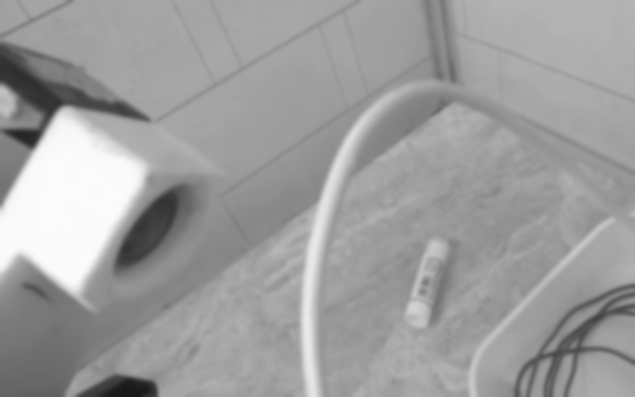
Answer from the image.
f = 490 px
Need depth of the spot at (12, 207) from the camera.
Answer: 9.4 cm
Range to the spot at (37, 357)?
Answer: 11.9 cm
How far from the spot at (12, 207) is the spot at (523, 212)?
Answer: 52.8 cm
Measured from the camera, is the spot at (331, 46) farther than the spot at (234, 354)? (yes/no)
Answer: yes
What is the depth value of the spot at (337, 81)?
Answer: 69.2 cm
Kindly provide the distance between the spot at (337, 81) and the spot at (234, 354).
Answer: 35.9 cm
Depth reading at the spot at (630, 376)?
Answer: 37.6 cm
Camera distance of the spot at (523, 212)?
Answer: 53.7 cm
